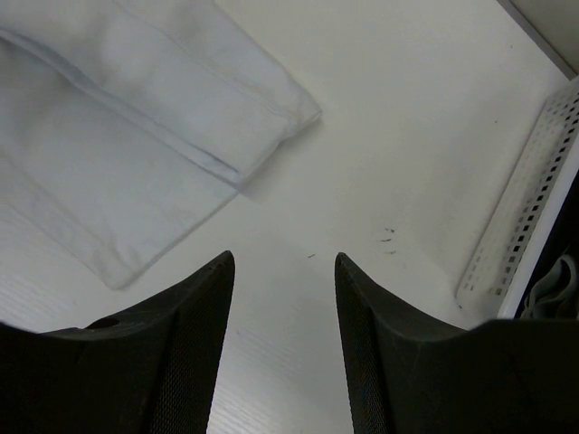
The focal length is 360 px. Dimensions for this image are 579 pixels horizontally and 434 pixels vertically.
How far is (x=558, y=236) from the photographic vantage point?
0.285 meters

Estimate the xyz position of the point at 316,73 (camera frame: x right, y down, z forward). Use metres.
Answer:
(0.018, -0.135, 0.338)

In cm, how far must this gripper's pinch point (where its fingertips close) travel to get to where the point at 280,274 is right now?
18.7

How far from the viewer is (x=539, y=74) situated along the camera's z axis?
1.351 feet

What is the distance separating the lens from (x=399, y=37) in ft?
1.186

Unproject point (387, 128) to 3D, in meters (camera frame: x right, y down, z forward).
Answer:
(0.091, -0.087, 0.359)

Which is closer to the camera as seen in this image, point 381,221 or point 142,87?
point 142,87

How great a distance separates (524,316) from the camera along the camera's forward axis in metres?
0.290

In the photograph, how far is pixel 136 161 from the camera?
0.297 metres

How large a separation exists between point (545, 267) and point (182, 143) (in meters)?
0.319

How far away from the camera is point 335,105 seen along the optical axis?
1.128 ft

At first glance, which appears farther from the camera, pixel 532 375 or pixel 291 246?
pixel 291 246

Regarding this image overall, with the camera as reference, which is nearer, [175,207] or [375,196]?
[175,207]

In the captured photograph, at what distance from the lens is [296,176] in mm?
335

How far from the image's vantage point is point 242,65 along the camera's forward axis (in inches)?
12.58

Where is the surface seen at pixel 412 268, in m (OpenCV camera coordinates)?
(0.120, 0.057, 0.370)

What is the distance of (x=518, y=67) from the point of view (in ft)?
1.324

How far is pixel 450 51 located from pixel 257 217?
27.4cm

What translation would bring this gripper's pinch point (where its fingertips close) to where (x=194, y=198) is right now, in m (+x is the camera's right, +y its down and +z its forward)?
(-0.084, -0.033, 0.162)

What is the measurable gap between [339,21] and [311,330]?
30.2cm

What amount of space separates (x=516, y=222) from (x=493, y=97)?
0.502 ft

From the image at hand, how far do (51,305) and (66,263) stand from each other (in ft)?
0.115

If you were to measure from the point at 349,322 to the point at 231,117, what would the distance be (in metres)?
0.257

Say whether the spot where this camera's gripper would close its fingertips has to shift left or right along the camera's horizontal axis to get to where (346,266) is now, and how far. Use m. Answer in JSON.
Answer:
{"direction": "right", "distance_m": 0.023}

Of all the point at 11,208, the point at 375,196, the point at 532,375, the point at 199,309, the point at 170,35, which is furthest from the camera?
the point at 375,196

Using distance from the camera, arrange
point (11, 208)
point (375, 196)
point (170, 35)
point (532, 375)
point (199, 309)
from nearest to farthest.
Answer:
point (532, 375)
point (199, 309)
point (11, 208)
point (170, 35)
point (375, 196)

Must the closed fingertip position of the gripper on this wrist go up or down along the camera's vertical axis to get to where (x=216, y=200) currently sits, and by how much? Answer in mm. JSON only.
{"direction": "up", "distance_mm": 32}
